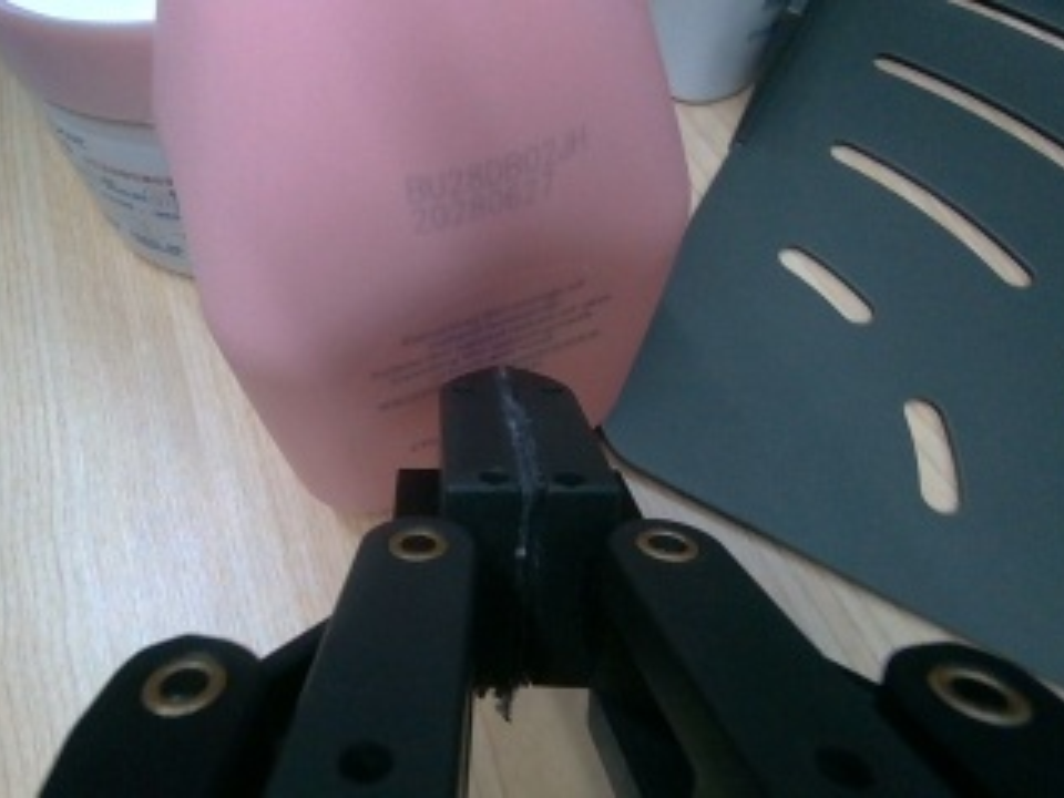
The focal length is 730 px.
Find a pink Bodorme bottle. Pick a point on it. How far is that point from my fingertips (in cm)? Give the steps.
Where the fingertips would meet: pixel (485, 440), depth ~ 11.2 cm
Pink Bodorme bottle: pixel (427, 154), depth ~ 9.6 cm
Forward = object depth - fingertip depth = 9.6 - 11.2 = -1.6 cm
Right of the fingertips ~ -0.9 cm
Down from the fingertips ~ -3.9 cm
Distance = sqrt(forward**2 + right**2 + down**2) = sqrt((-1.6)**2 + (-0.9)**2 + (-3.9)**2) = 4.3 cm
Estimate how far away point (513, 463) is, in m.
0.083
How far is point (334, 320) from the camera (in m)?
0.105
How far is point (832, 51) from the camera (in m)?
0.207
